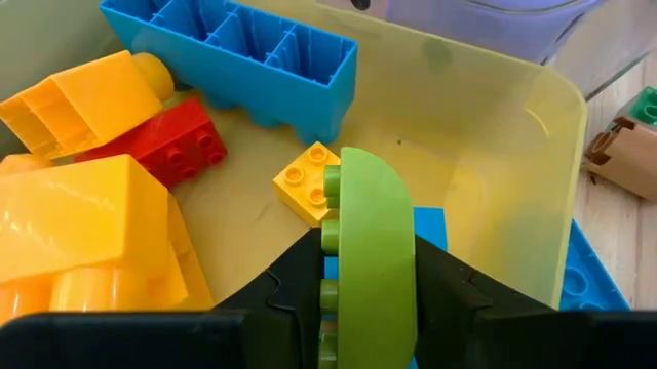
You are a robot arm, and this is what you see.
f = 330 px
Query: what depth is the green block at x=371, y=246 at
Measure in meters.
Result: 0.083 m.
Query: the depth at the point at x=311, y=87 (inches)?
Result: 5.8 in.
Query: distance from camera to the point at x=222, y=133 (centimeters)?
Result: 20.0 cm.
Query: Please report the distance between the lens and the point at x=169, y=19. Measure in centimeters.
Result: 16.2 cm.
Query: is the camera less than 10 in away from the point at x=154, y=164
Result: Yep.
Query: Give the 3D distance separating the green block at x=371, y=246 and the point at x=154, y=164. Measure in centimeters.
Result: 12.5 cm.
